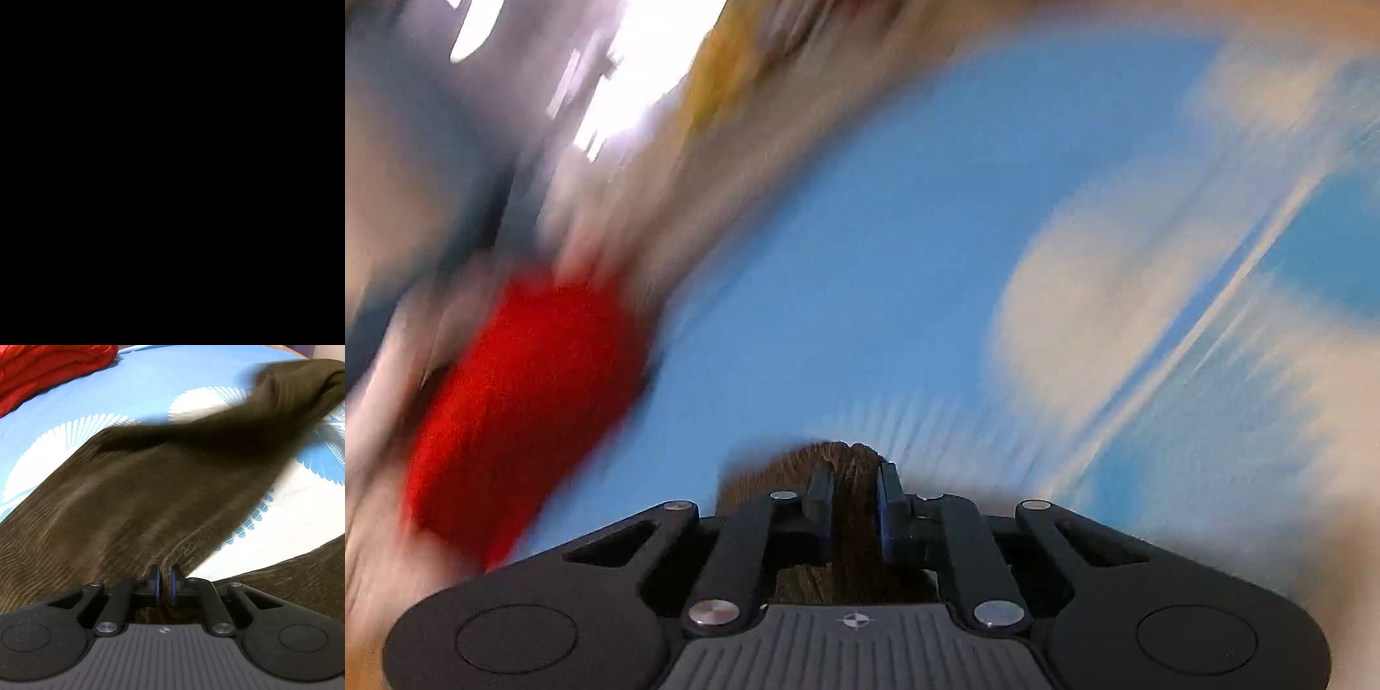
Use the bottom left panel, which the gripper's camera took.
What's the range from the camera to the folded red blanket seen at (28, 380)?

14.1 inches.

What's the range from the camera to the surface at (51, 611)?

2.3 inches.

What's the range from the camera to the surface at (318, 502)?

8.1 inches.

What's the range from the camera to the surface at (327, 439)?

10.7 inches.

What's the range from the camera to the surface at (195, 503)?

7.4 inches.

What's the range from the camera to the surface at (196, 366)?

16.6 inches.

